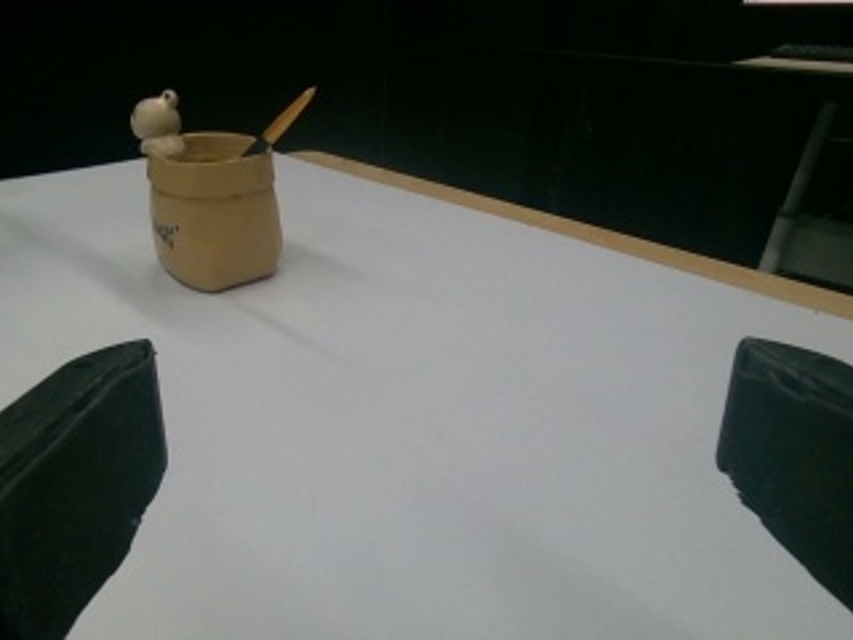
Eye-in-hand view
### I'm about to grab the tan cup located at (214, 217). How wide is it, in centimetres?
Close to 7.0 centimetres.

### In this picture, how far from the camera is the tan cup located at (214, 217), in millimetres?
I'd say 322 millimetres.

